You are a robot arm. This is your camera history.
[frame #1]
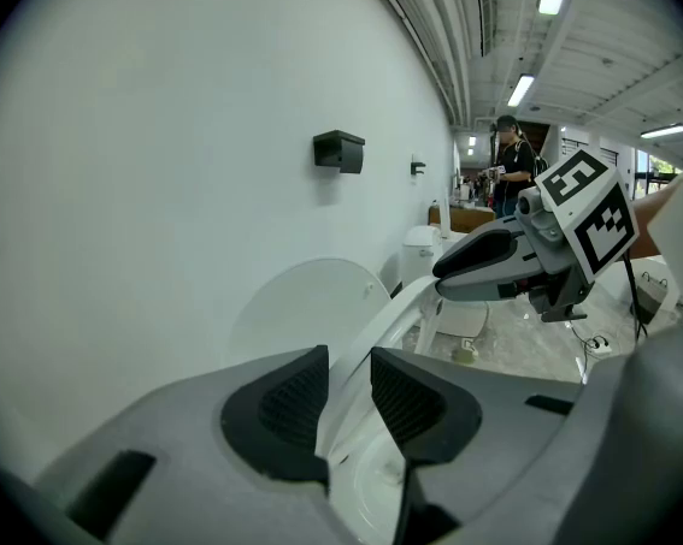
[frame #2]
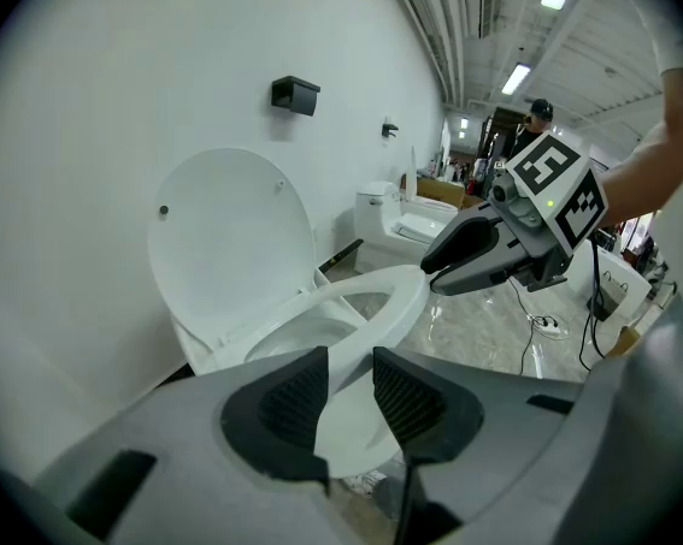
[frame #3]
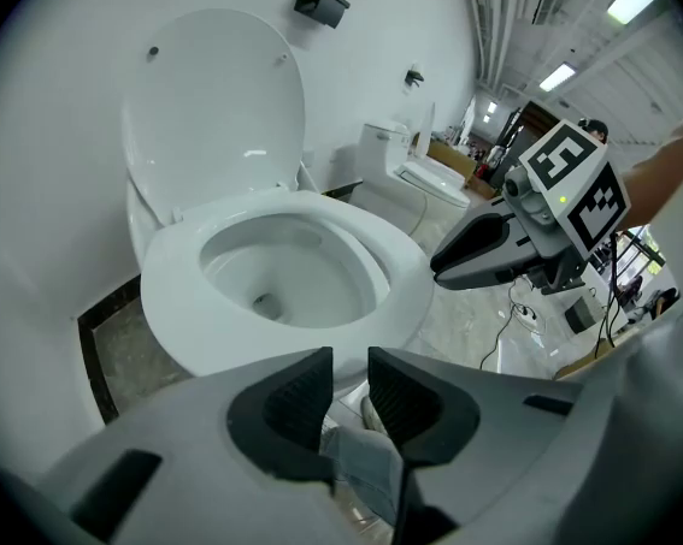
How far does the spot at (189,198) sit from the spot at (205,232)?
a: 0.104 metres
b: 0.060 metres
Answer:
a: 0.104 metres
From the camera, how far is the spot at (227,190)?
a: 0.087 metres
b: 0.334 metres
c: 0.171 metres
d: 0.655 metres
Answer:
b: 0.334 metres
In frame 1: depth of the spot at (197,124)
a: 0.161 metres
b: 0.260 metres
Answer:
b: 0.260 metres
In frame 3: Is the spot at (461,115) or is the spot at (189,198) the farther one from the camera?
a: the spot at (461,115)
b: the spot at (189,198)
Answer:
a: the spot at (461,115)
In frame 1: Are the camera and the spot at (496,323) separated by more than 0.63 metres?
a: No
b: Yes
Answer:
b: Yes
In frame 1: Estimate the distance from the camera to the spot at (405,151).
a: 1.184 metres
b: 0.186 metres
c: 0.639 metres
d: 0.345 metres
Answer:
a: 1.184 metres
